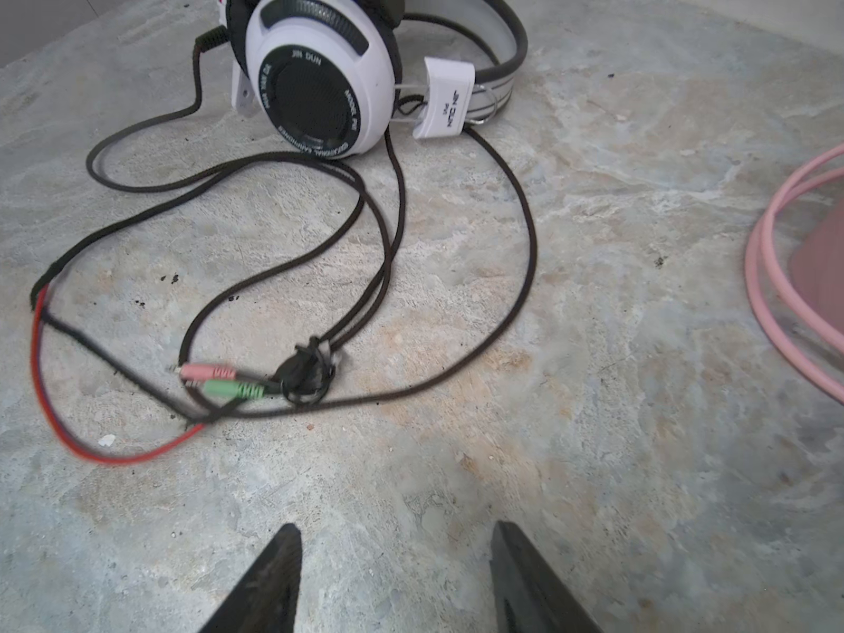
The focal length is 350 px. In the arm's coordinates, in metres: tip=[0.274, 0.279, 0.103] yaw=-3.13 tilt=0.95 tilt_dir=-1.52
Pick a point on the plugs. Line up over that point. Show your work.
Plugs: at (220, 386)
Spot straight below the gripper: (403, 542)
Error right in the image ≈ -0.104 m
Error up in the image ≈ 0.076 m
Image right, in the arm's axes = (cos(yaw), sin(yaw)) = (cos(-3.13), sin(-3.13)) = (-1.000, -0.012)
Image up, in the arm's axes = (-sin(yaw), cos(yaw)) = (0.012, -1.000)
Move = error right * image right + error up * image up = -0.104 * (-1.000, -0.012) + 0.076 * (0.012, -1.000) = (0.105, -0.075) m
Target = tip + move = (0.274, 0.279) + (0.105, -0.075) = (0.379, 0.204) m
Distance to move = sqrt(0.105^2 + (-0.075)^2) = 0.129 m
Lined up before moving (within 0.02 m)? 0.129 >= 0.02, so no
